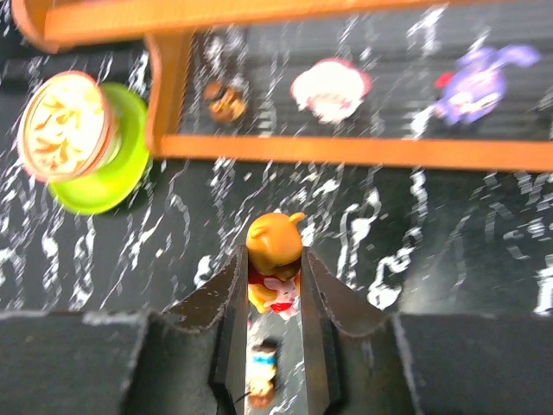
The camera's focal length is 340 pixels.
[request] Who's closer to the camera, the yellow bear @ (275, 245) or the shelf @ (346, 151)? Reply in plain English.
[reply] I'd say the yellow bear.
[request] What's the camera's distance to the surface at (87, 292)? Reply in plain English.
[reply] Approximately 0.380 meters.
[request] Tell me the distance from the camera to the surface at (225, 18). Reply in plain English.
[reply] About 0.184 meters.
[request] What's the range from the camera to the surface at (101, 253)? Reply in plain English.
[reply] The surface at (101, 253) sits about 0.381 meters away.
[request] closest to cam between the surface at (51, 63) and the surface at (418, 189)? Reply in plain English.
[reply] The surface at (418, 189), it seems.
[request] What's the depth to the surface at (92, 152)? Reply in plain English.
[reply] The camera is 0.322 meters from the surface at (92, 152).
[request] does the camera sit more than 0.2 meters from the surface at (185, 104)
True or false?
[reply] true
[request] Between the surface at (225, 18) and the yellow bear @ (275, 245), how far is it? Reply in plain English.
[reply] Around 0.132 meters.
